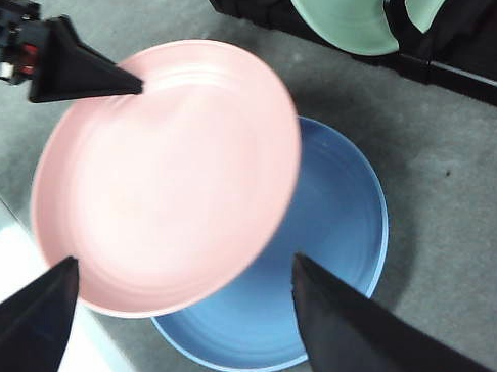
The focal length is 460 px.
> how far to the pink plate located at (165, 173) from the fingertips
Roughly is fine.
The gap is 21 cm.
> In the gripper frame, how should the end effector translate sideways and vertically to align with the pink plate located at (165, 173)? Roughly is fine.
It's 1 cm left and 6 cm down in the gripper's frame.
